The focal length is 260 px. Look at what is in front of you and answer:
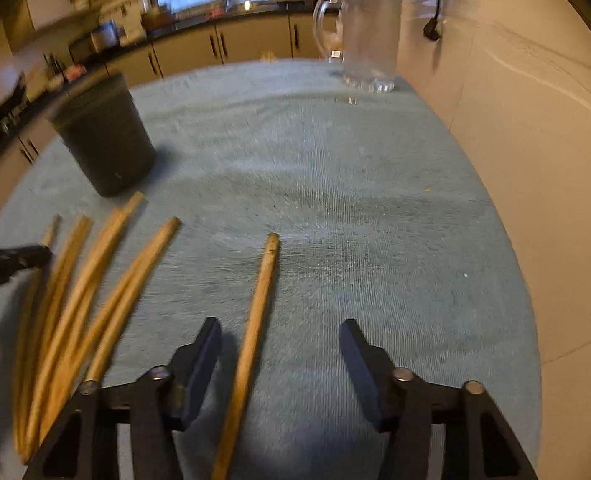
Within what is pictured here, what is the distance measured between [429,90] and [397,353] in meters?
0.60

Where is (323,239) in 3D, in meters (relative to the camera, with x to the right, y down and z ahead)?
(0.016, 0.000, 0.152)

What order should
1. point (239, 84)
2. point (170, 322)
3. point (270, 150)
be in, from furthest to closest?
point (239, 84) > point (270, 150) > point (170, 322)

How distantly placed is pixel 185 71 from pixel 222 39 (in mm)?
288

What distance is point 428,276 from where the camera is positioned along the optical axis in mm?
136

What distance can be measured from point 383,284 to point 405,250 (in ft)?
0.09

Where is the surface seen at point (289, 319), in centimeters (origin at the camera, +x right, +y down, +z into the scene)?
(-0.3, 4.0, 12.5)

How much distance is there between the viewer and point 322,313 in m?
0.13

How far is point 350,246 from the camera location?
5.86 inches

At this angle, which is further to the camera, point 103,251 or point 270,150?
point 270,150

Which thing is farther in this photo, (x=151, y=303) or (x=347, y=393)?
(x=151, y=303)

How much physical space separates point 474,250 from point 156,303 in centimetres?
20.6

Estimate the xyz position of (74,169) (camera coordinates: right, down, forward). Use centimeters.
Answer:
(-28.2, -9.8, 23.0)

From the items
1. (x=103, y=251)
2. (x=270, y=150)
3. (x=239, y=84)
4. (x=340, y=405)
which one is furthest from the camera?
(x=239, y=84)

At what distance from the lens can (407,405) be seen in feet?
0.19

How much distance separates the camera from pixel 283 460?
83mm

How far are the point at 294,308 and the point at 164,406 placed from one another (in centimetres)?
8.1

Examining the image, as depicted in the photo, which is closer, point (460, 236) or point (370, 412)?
point (370, 412)

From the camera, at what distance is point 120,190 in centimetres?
19.2

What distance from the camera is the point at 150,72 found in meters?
1.07

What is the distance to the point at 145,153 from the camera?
0.21 meters

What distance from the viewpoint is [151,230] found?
162mm

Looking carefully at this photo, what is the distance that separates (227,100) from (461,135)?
407mm
